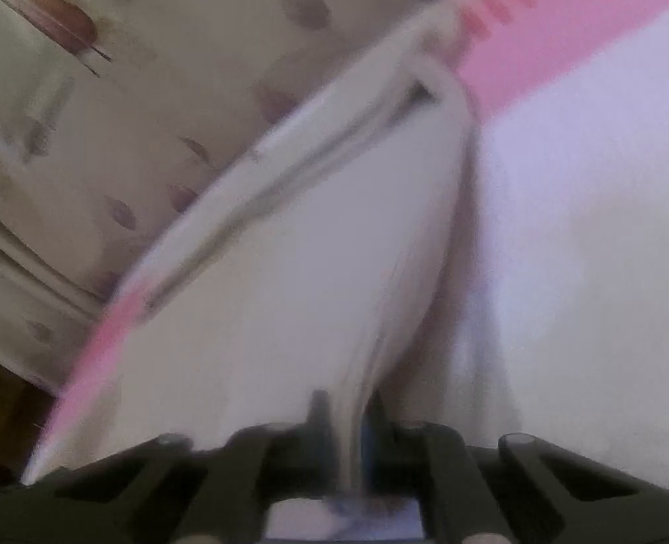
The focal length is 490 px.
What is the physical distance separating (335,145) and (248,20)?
13.28 inches

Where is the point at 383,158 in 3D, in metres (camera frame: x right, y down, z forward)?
(0.032, -0.073, 0.312)

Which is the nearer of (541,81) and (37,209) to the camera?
(541,81)

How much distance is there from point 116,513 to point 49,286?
38.93 inches

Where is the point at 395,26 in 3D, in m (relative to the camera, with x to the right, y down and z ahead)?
(0.077, -0.317, 0.575)

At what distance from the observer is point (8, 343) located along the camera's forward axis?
41.87 inches

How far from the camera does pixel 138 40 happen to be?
0.610 meters

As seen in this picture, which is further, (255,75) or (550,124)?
(255,75)

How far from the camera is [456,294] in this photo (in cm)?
20.1

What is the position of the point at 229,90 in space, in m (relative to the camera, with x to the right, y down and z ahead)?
(-0.152, -0.262, 0.668)

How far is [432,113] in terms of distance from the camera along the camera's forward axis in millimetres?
313

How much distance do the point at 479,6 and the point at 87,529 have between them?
0.497 metres

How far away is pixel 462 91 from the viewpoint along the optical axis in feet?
0.990

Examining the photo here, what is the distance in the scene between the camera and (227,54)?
0.631 meters

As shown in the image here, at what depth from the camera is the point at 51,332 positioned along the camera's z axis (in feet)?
3.441

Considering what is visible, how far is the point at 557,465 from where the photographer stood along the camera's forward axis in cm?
7.5

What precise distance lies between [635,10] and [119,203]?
82.7 cm

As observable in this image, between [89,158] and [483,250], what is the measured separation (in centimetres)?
76.4

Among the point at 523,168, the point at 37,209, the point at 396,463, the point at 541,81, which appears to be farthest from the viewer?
the point at 37,209

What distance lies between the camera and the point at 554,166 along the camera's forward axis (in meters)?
0.210

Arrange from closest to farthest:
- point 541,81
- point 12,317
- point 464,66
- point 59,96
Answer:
point 541,81
point 464,66
point 59,96
point 12,317

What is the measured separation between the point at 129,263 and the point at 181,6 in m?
0.506

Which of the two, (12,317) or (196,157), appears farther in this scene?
(12,317)
